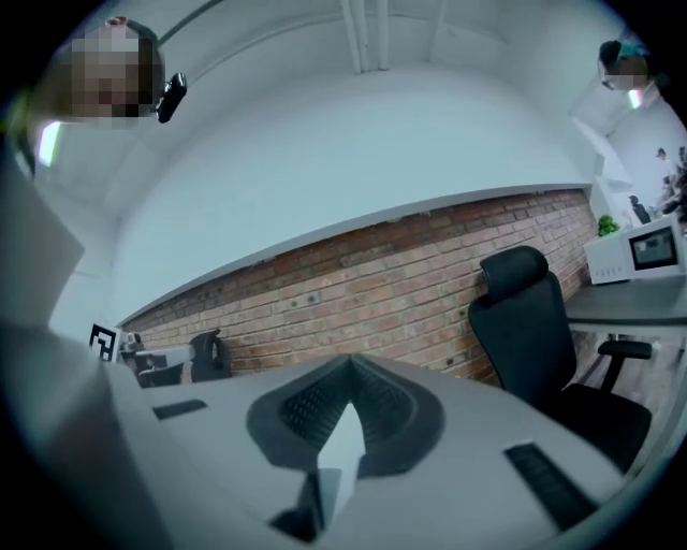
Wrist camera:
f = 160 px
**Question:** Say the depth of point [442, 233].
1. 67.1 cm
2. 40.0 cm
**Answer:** 1

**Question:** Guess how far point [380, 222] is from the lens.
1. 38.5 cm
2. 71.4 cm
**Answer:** 2

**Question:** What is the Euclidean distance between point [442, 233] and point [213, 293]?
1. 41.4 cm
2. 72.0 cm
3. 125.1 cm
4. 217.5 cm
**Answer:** 3

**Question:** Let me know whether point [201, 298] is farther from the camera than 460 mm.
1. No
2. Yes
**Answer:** 2

